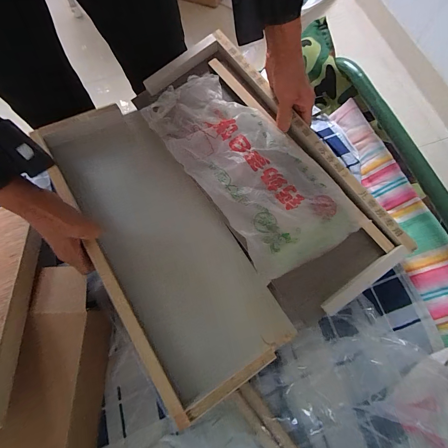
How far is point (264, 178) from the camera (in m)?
0.403
